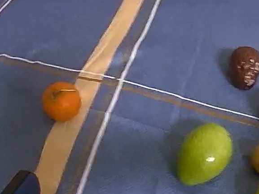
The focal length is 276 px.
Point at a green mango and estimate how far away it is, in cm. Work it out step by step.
Location: (204, 154)
Edge pixels: (178, 179), (227, 131)
Apparent span = sqrt((227 - 178)^2 + (179 - 131)^2) = 69 px
True span: about 5.3 cm
Distance = focal length * true span / apparent span = 276 * 5.3 / 69 = 21.2 cm
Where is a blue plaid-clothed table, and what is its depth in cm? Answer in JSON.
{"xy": [148, 28], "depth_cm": 33.4}
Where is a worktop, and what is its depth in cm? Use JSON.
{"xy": [192, 28], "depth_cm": 32.7}
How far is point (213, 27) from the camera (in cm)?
32.7
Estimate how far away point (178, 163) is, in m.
0.203
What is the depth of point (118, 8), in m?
0.367
